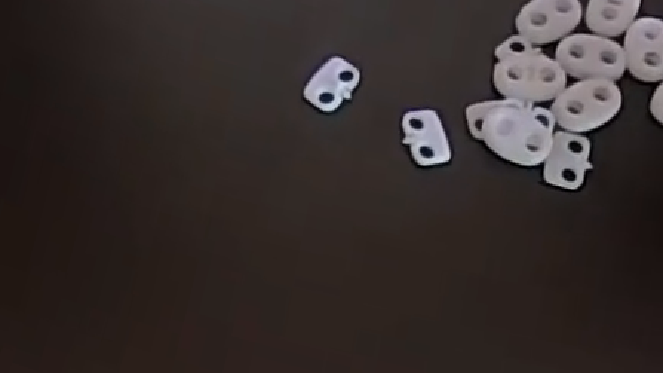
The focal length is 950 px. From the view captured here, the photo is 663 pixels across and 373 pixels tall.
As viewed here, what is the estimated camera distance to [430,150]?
30.0cm

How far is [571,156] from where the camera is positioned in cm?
29.9

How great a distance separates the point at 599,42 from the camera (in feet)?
1.03

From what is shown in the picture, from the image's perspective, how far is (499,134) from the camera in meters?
0.30

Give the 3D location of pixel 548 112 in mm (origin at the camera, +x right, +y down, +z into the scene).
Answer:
(68, -23, 302)

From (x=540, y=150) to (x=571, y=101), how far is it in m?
0.02

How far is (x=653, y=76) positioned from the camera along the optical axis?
1.019 ft

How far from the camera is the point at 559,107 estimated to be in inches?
11.95

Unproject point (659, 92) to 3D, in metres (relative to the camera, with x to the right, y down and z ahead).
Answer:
(0.104, -0.030, 0.307)

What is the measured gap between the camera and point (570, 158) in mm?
299

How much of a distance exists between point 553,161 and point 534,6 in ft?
0.18

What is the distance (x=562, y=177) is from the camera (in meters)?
0.30

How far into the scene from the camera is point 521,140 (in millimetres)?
296

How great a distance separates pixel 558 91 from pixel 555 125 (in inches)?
0.47

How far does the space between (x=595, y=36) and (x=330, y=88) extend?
0.291 ft

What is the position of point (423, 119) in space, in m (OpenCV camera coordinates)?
(0.029, -0.021, 0.304)

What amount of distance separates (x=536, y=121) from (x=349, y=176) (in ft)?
1.07

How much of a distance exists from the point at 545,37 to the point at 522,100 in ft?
0.09
